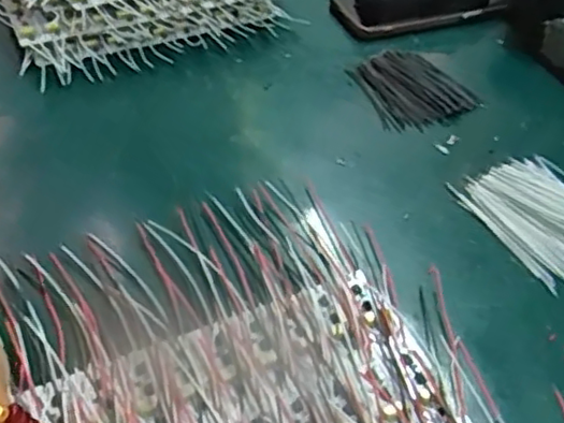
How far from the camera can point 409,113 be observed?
46.2 centimetres

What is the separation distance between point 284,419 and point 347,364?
39 mm

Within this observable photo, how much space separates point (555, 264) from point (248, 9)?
33.1cm

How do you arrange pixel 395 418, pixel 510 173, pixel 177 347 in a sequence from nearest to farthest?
pixel 395 418 → pixel 177 347 → pixel 510 173

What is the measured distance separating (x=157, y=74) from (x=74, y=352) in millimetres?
260

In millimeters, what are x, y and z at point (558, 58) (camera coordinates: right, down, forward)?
(201, -111, 490)

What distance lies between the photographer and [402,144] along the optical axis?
1.444 ft

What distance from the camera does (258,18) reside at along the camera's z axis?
56.1 centimetres

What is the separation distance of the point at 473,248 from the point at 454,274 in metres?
0.022

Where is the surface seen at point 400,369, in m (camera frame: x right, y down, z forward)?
(0.052, 0.070, 0.302)

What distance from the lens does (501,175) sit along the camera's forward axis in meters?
0.398

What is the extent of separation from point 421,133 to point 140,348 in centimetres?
23.4

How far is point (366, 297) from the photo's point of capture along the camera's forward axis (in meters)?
0.333

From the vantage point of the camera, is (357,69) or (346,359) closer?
(346,359)

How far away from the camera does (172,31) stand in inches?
21.49

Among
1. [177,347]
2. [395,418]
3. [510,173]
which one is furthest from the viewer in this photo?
[510,173]

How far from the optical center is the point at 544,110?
17.77 inches

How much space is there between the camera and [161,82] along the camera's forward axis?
0.509m

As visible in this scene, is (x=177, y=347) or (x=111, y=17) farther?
(x=111, y=17)

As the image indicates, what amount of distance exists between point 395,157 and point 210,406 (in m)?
0.208

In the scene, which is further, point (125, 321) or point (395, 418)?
point (125, 321)

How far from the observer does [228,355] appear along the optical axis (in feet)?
1.017

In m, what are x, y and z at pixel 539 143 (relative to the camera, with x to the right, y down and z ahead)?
(0.163, -0.043, 0.426)
